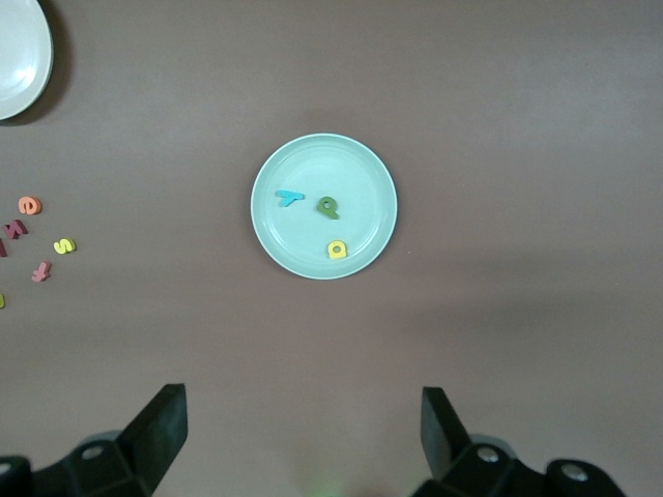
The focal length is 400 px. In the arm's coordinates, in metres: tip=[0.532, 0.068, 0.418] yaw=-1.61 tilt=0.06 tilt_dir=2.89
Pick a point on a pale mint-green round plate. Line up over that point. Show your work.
Pale mint-green round plate: at (316, 166)
Spot straight below the gripper: (327, 241)
Error right in the picture ~ -0.013 m
Error up in the picture ~ 0.106 m
Picture right, in the arm's axes = (cos(yaw), sin(yaw)) = (cos(-1.61), sin(-1.61)) = (-0.039, -0.999)
Picture up, in the arm's axes = (-sin(yaw), cos(yaw)) = (0.999, -0.039)
Move = error right * picture right + error up * picture up = -0.013 * (-0.039, -0.999) + 0.106 * (0.999, -0.039) = (0.106, 0.009) m
Goal = tip + move = (0.532, 0.068) + (0.106, 0.009) = (0.638, 0.077) m
Length of the move = sqrt(0.106**2 + 0.009**2) = 0.106 m
Lined up already (within 0.02 m)? 0.106 >= 0.02, so no
